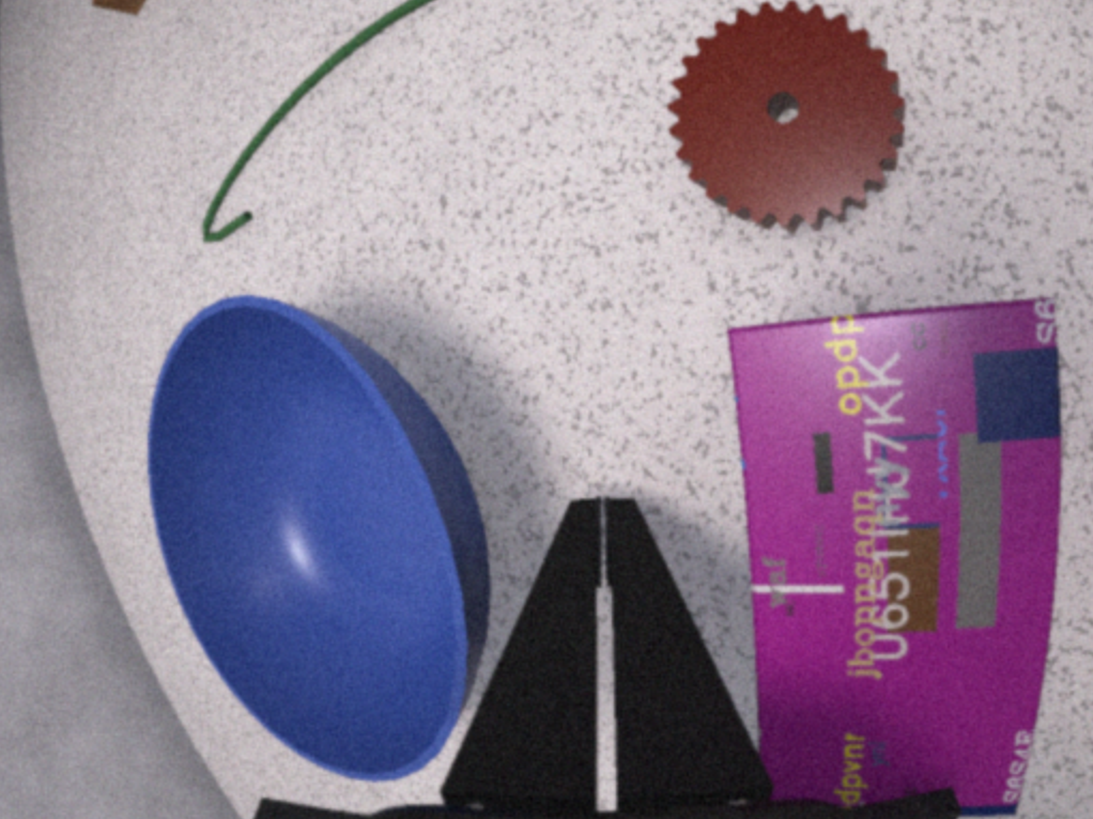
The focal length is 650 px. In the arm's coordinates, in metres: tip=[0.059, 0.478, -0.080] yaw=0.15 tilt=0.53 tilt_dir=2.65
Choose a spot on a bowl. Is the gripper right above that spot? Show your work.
Bowl: at (319, 535)
Going straight down, the gripper lands at: (614, 512)
Offset right in the image ≈ -0.118 m
Offset up in the image ≈ -0.024 m
Image right, in the arm's axes = (cos(yaw), sin(yaw)) = (cos(0.15), sin(0.15)) = (0.989, 0.149)
Image up, in the arm's axes = (-sin(yaw), cos(yaw)) = (-0.149, 0.989)
Move = offset right × image right + offset up × image up = -0.118 × (0.989, 0.149) + (-0.024) × (-0.149, 0.989) = (-0.113, -0.041) m
Goal = tip + move = (0.059, 0.478) + (-0.113, -0.041) = (-0.054, 0.437) m
Length of the move = √((-0.113)² + (-0.041)²) = 0.120 m
Lined up (within 0.02 m)? 0.120 ≥ 0.02, so no
